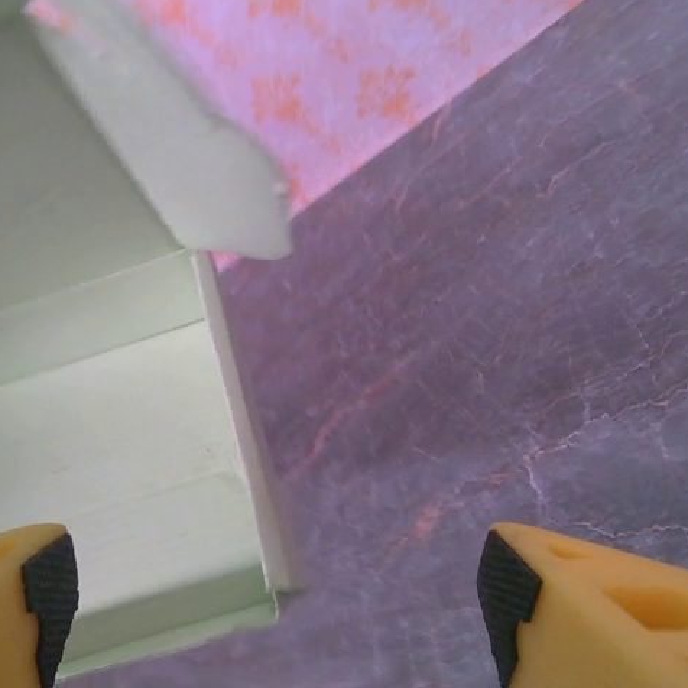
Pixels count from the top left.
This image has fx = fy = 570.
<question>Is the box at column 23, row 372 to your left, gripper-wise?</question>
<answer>Yes</answer>
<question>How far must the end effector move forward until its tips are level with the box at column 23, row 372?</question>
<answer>116 mm from the fingertips.</answer>
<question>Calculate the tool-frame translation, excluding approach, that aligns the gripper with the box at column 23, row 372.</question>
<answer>Go 95 mm left and 32 mm down.</answer>
